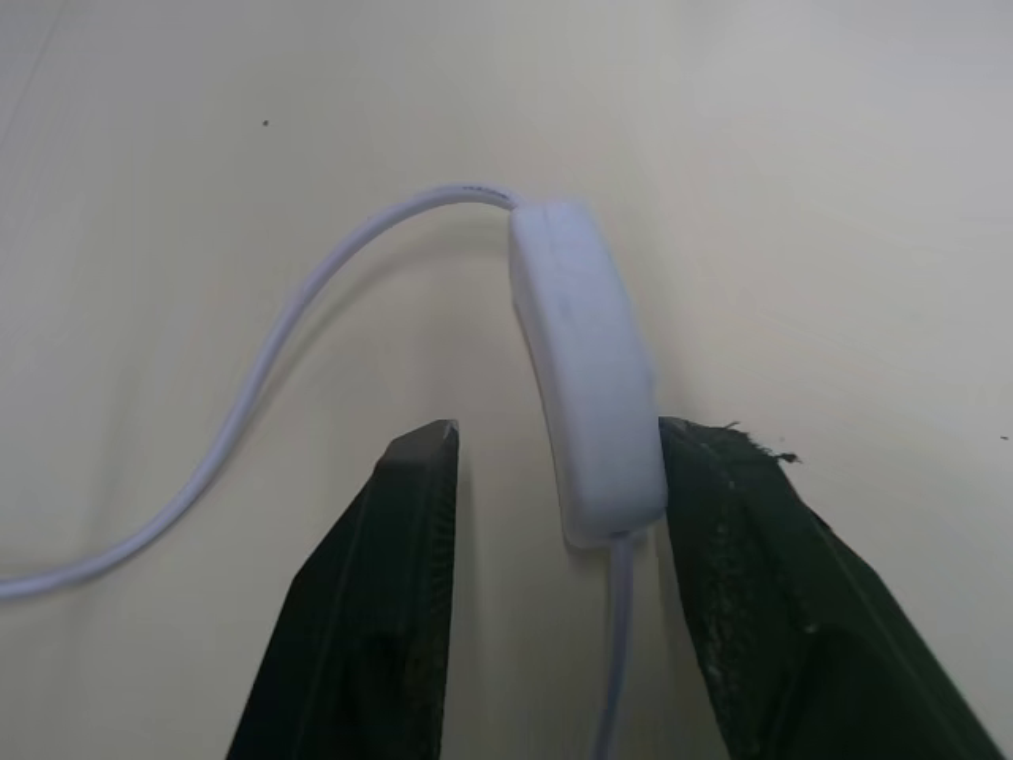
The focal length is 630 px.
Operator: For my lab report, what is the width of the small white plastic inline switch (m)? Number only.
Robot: 0.017
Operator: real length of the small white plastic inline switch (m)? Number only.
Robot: 0.053
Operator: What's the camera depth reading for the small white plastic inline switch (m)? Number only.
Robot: 0.093
